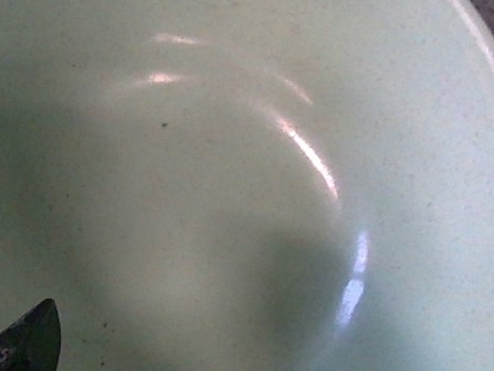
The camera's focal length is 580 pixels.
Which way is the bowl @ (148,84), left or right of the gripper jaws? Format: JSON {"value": "left"}
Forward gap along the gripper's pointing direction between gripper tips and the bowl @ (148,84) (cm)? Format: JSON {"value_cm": 6.5}
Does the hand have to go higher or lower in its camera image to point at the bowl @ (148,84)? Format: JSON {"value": "up"}
